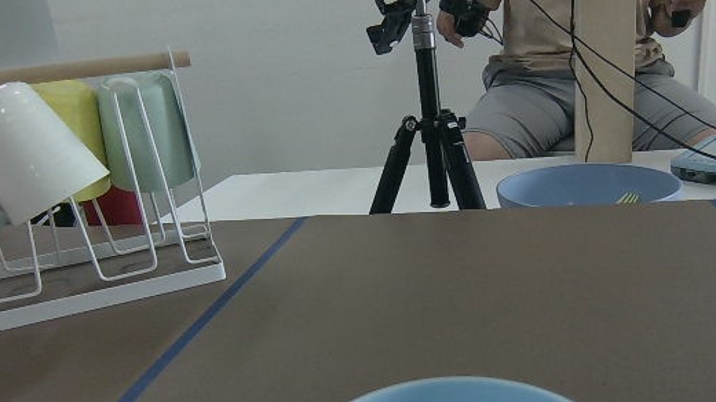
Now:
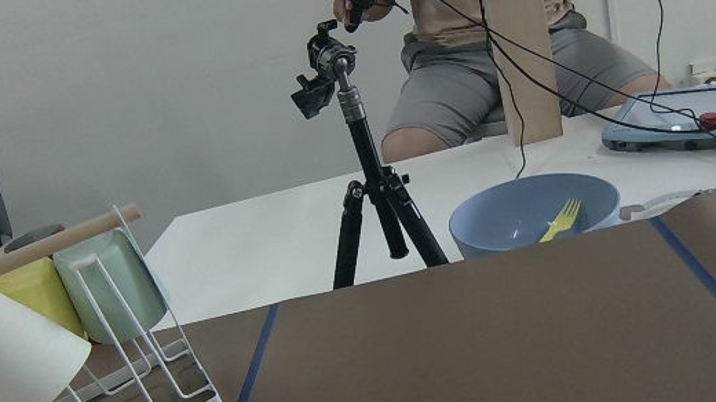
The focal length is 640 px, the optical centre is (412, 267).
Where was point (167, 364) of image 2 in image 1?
[184, 241]
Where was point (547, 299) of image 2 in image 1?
[584, 242]
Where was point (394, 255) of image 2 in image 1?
[434, 204]
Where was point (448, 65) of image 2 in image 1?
[527, 86]
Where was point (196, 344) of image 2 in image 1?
[216, 235]
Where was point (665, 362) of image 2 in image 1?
[704, 298]
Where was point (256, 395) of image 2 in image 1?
[261, 274]
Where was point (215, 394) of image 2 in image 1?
[220, 264]
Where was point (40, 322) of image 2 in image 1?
[66, 131]
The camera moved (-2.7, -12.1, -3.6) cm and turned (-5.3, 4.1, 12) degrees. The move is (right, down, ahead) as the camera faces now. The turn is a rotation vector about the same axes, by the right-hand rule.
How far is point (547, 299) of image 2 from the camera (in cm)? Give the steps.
Match in image 1: (584, 242)
Lens distortion: small
With the camera's turn undone = (584, 242) rotated by (5.3, -4.1, -12) degrees = (523, 153)
Disparity in y = 153 - 299 = -146 px
Pixels from centre = 153 - 267 = -114 px
Depth = (focal length * move down - pixels from centre * move ahead) / disparity = (640 * (-12.1) - (-114) * (-3.6)) / (-146) = (-7744 - 410.4) / (-146) = -8154.4 / (-146) = 55.9 cm
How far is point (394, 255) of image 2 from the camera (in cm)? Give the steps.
Match in image 1: (434, 204)
Lens distortion: small
With the camera's turn undone = (434, 204) rotated by (5.3, -4.1, -12) degrees = (368, 145)
Disparity in y = 145 - 255 = -110 px
Pixels from centre = 145 - 267 = -122 px
Depth = (focal length * move down - pixels from centre * move ahead) / disparity = (640 * (-12.1) - (-122) * (-3.6)) / (-110) = (-7744 - 439.2) / (-110) = -8183.2 / (-110) = 74.4 cm
